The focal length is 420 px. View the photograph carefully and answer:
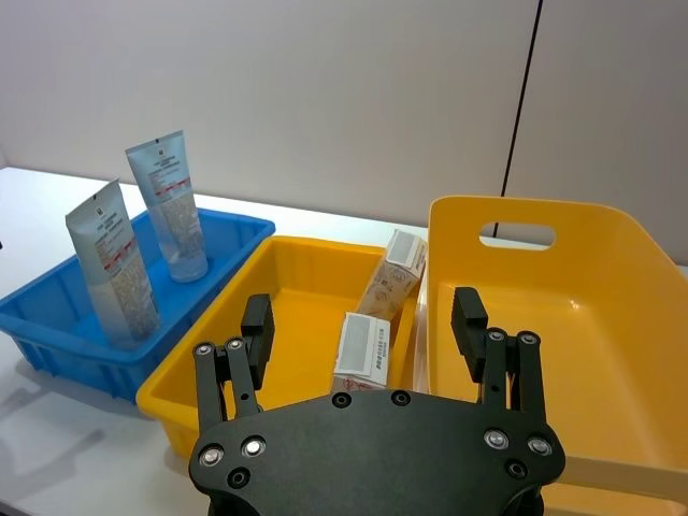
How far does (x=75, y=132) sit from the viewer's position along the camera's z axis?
28.25 inches

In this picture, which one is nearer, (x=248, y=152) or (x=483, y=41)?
(x=483, y=41)

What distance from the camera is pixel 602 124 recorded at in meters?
0.454

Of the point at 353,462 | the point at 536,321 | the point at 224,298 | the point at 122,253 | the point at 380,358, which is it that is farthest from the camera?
the point at 536,321

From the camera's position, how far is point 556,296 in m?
0.445

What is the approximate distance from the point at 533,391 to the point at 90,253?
0.314 meters

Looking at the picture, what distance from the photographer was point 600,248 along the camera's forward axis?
0.404 metres

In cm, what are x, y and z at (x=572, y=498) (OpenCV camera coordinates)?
(15.0, 16.0, 27.6)

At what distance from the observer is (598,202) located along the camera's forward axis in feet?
1.638

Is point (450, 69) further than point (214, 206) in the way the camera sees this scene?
No

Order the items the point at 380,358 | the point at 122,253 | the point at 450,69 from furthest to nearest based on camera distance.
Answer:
the point at 450,69
the point at 122,253
the point at 380,358

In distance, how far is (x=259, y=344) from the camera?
15.9 cm

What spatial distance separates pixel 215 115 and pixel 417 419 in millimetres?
596

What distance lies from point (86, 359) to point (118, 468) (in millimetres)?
87

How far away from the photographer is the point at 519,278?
1.491ft

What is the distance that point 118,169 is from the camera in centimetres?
73.4

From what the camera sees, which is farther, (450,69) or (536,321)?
(450,69)

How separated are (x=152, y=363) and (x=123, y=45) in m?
0.498

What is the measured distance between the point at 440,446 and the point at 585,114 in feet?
1.528

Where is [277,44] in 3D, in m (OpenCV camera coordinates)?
(-0.085, -0.266, 0.528)

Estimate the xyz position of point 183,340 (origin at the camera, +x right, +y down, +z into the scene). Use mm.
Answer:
(-129, 67, 334)

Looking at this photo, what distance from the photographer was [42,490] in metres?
0.305

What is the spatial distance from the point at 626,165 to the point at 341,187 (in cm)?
35.2
